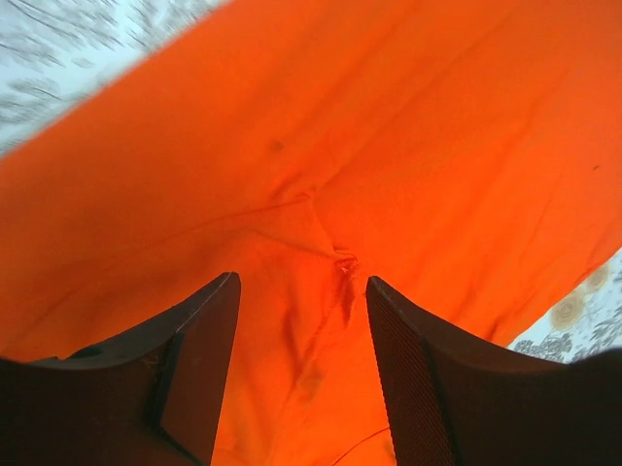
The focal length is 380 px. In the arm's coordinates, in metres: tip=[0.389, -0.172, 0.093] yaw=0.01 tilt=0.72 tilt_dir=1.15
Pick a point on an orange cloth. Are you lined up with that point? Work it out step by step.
Orange cloth: pixel (309, 146)
Going straight down, the gripper lands at: (256, 240)
Offset right in the image ≈ 0.033 m
Offset up in the image ≈ 0.052 m
Image right, in the arm's axes = (cos(yaw), sin(yaw)) = (cos(0.01), sin(0.01)) = (1.000, 0.010)
Image up, in the arm's axes = (-sin(yaw), cos(yaw)) = (-0.010, 1.000)
Move = offset right × image right + offset up × image up = 0.033 × (1.000, 0.010) + 0.052 × (-0.010, 1.000) = (0.032, 0.052) m
New position = tip + move = (0.389, -0.172) + (0.032, 0.052) = (0.421, -0.120) m
Distance to move = √(0.032² + 0.052²) = 0.061 m
Lined up (within 0.02 m)? 0.061 ≥ 0.02, so no
